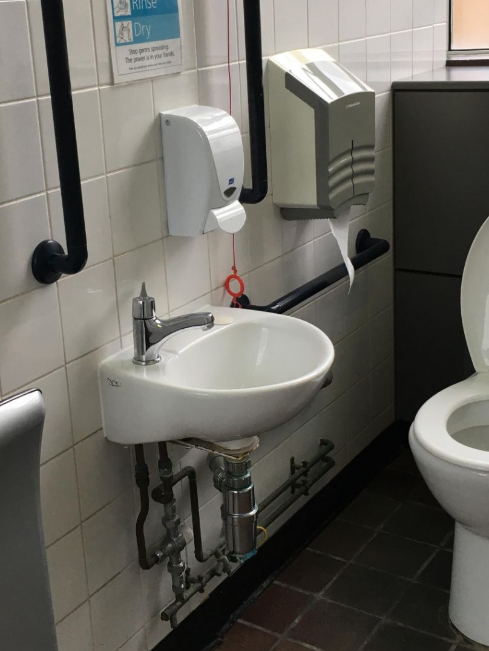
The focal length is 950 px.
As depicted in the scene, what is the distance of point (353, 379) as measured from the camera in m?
2.68

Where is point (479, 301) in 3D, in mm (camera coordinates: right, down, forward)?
(568, -61, 2337)

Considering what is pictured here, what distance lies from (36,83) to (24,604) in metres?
0.81

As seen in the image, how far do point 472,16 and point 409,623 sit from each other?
184 centimetres

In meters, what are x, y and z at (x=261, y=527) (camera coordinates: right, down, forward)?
(0.04, 0.45, 2.16)

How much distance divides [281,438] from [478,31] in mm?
1494

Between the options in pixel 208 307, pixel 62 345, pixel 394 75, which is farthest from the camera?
pixel 394 75

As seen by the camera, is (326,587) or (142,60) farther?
(326,587)

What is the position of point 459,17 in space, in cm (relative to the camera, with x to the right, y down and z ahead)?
(68, -97, 298)

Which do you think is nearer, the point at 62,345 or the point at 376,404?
the point at 62,345

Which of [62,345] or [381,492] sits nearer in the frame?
[62,345]

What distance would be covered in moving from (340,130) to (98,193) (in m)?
0.71

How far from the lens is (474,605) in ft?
6.95

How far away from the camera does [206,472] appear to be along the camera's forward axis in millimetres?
2105

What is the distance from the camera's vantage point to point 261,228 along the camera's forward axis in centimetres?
217

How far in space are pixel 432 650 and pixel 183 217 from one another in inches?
42.9

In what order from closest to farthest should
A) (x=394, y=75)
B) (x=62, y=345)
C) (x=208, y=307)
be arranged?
1. (x=62, y=345)
2. (x=208, y=307)
3. (x=394, y=75)

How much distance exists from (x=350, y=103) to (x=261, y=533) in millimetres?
985

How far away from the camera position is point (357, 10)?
94.7 inches

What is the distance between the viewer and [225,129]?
1.80 metres

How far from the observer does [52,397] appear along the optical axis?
64.9 inches

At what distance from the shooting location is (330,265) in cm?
250

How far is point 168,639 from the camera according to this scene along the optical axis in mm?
2044
